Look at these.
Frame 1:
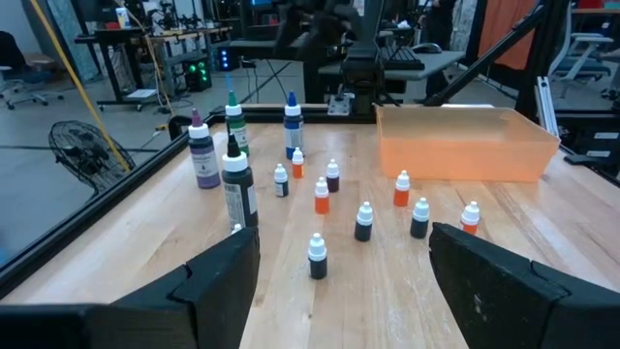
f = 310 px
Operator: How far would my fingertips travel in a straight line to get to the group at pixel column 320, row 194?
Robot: around 12.0 inches
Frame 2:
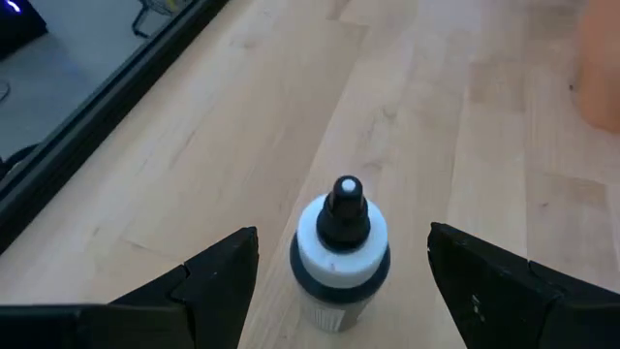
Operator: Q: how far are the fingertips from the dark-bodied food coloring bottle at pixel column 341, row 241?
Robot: around 0.7 inches
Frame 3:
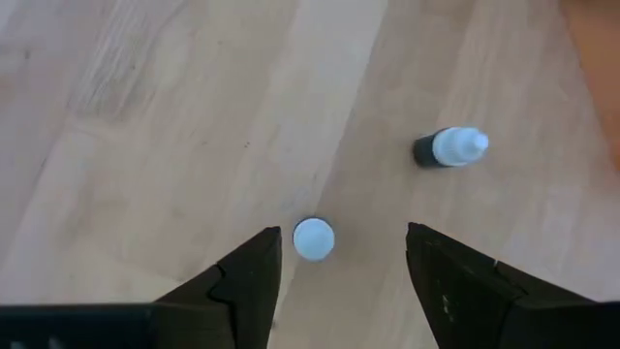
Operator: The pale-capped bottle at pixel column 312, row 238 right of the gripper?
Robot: no
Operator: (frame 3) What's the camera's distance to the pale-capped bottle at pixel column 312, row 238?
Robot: around 5.3 inches
